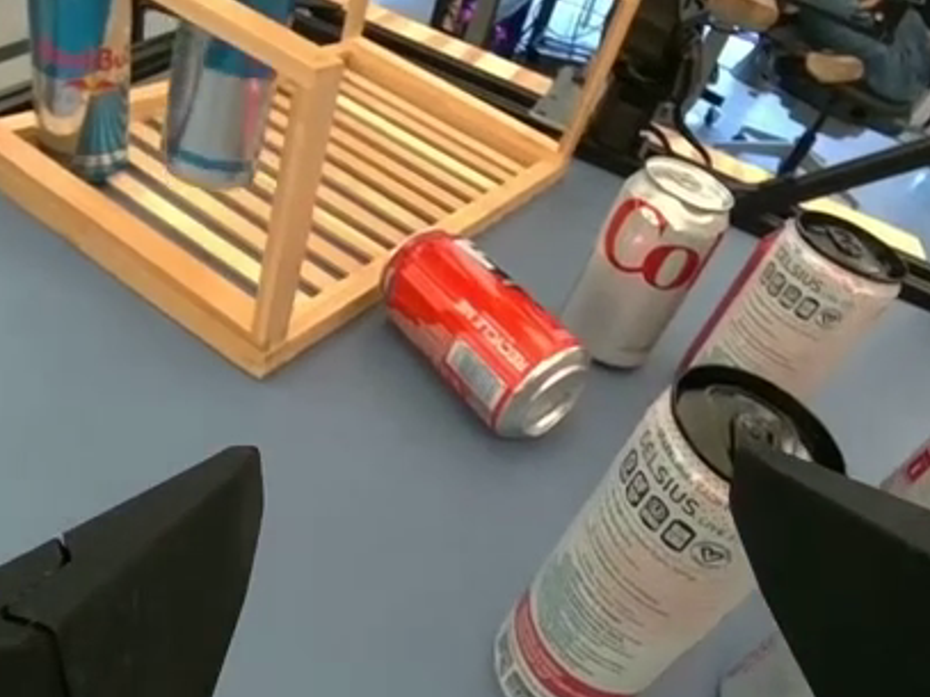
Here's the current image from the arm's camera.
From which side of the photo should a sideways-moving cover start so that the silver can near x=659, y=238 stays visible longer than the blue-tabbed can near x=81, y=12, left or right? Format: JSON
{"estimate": "left"}
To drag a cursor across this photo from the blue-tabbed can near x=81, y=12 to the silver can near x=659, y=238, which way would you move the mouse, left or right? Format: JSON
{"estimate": "right"}
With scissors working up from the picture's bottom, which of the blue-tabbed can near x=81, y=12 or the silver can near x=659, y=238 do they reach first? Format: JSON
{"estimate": "the silver can"}
